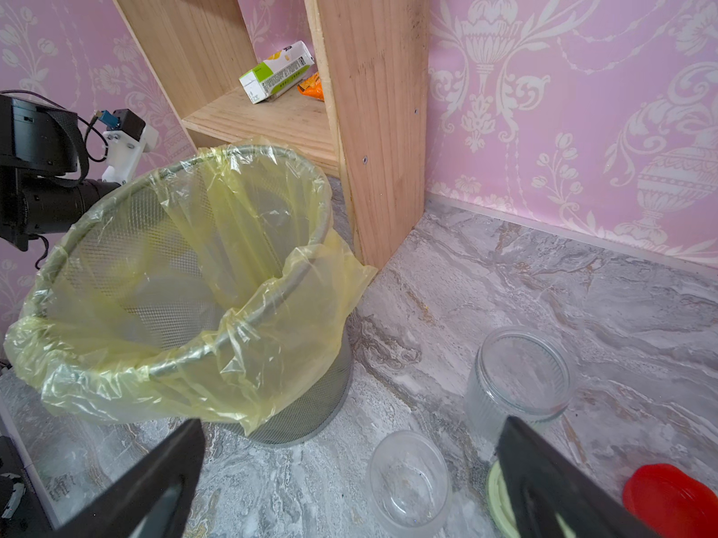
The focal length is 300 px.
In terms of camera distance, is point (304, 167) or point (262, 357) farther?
point (304, 167)

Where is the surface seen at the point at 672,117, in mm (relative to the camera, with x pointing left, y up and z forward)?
(-391, 177, 390)

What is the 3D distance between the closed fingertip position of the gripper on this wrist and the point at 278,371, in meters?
0.10

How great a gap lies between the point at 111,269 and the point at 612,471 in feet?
1.77

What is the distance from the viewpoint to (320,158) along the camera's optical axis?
0.38 meters

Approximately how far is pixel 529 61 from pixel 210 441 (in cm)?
65.2

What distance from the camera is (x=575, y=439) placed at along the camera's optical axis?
35.3 cm

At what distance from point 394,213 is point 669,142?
364 mm

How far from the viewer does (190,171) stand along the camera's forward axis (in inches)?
12.33

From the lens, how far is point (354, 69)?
30.3 centimetres

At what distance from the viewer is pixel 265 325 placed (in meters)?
0.18

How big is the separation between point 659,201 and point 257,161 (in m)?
0.56

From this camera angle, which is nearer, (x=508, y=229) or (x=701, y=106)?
(x=701, y=106)

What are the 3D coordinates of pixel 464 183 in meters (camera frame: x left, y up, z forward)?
(-0.209, 0.161, 0.613)

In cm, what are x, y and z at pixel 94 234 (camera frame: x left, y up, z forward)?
(24.1, 3.0, 26.4)

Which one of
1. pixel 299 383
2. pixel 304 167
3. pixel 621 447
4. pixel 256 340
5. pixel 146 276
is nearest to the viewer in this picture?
pixel 256 340

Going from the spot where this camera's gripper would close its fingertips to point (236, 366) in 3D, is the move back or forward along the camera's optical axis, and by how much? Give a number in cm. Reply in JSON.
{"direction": "forward", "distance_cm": 7.6}

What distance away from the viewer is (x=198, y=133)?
56.3 cm

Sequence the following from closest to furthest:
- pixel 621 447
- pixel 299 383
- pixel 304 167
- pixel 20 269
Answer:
pixel 299 383 < pixel 304 167 < pixel 621 447 < pixel 20 269

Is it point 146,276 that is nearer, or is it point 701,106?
point 146,276

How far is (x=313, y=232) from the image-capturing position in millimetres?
213

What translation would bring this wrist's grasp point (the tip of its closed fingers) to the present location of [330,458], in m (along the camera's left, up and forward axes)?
(0.032, -0.165, 0.273)

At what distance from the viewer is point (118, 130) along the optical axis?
14.21 inches

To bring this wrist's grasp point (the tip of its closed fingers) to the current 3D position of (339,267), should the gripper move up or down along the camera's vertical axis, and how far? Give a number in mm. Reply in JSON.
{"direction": "up", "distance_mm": 50}

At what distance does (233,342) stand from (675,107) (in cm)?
55.4

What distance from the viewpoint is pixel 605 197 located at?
493mm

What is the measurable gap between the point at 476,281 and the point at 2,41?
32.38 inches
